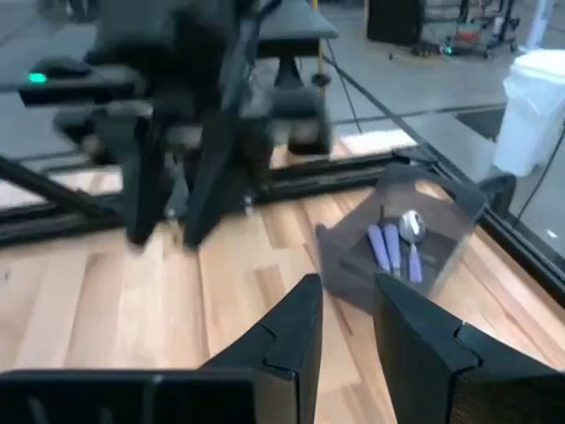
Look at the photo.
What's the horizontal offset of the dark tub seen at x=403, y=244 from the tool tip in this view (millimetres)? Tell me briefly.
About 104 mm right, I think.
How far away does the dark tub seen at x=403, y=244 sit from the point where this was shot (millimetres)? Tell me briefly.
Estimated at 519 mm.
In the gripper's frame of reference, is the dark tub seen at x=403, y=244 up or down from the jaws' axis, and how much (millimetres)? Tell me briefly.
Move 157 mm down.
